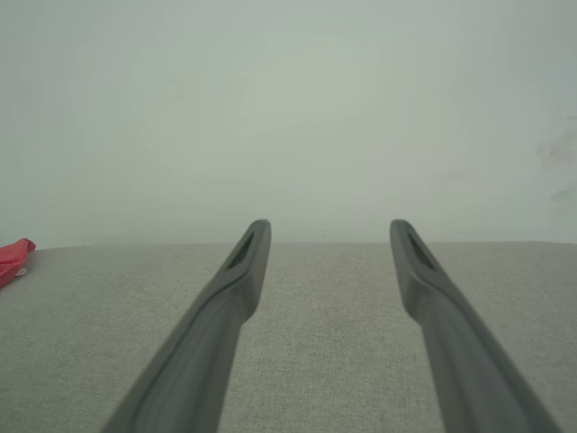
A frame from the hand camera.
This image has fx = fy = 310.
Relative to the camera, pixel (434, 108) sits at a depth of 51.8 cm.
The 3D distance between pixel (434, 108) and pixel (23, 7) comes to 86.8 cm.
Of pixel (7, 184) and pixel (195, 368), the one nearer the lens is pixel (195, 368).
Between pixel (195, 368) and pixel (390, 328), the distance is 27.1 cm.
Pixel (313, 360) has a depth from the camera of 27.4 cm.
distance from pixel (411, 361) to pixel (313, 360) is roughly 8.8 cm
